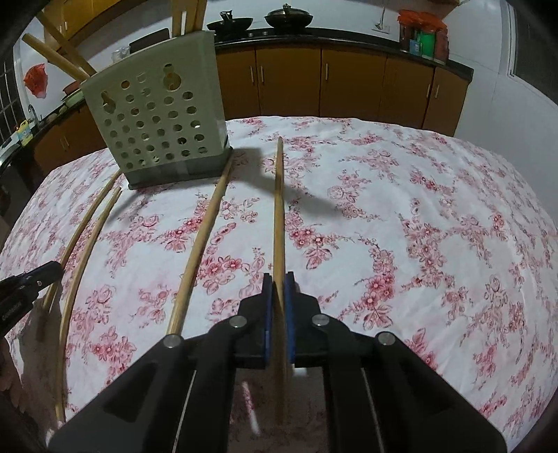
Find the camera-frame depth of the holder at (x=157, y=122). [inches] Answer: It's 6.2 in away.
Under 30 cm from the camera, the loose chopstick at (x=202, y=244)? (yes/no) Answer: yes
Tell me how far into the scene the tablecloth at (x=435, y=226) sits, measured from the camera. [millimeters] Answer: Somewhere near 158 mm.
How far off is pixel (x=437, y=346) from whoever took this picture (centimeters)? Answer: I'd say 9.4 cm.
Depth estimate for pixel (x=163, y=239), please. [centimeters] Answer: Roughly 16.1 cm.
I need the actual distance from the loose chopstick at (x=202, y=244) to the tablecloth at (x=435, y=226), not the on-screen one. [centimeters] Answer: My estimate is 20.3 cm.
